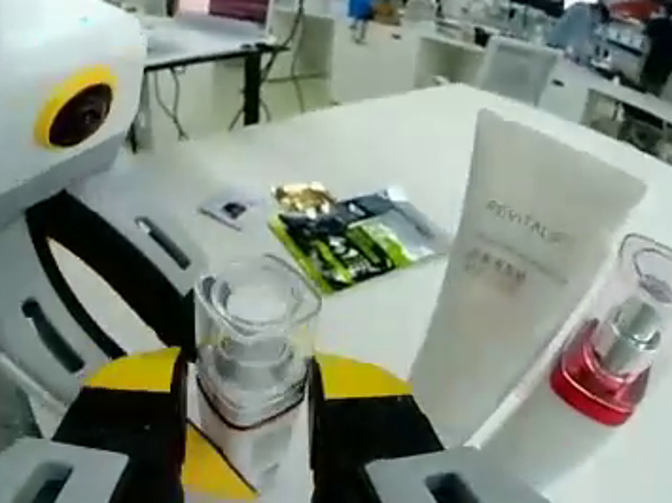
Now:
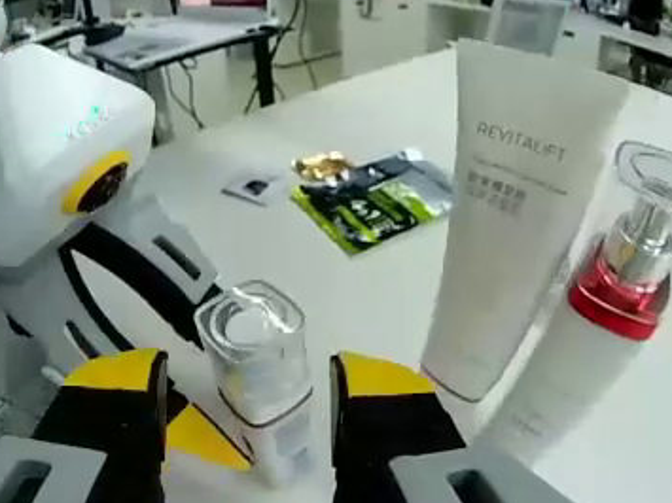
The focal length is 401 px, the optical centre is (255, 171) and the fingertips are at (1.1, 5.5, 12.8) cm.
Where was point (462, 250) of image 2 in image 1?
[451, 320]
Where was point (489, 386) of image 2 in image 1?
[457, 444]
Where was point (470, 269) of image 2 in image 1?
[455, 339]
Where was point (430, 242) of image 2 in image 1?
[406, 291]
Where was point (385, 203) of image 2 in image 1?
[363, 242]
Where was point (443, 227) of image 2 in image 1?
[427, 286]
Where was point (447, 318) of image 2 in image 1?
[423, 381]
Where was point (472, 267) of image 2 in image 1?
[458, 338]
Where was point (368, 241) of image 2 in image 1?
[343, 280]
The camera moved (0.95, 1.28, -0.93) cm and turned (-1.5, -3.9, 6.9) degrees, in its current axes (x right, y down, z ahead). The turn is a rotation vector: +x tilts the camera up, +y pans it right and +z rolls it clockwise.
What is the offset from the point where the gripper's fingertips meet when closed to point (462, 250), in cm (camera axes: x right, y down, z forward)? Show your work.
Same point in image 1: (451, 320)
Lens distortion: too large to triangulate
Depth by eye ≈ 13.6 cm
Right of the camera ≈ 7.9 cm
Down from the camera ≈ 3.0 cm
From the fingertips = (right, down, depth) - fingertips = (7.9, 3.0, 13.6) - (1.1, 5.5, 12.8) = (6.8, -2.5, 0.8) cm
Is that point where the fingertips would close? no
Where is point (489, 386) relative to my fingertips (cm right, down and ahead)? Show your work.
Same point in image 1: (457, 444)
Lens distortion: too large to triangulate
Depth by eye ≈ 14.3 cm
Right of the camera ≈ 10.8 cm
Down from the camera ≈ 10.0 cm
From the fingertips = (right, down, depth) - fingertips = (10.8, 10.0, 14.3) - (1.1, 5.5, 12.8) = (9.7, 4.5, 1.5) cm
Is that point where the fingertips would close? no
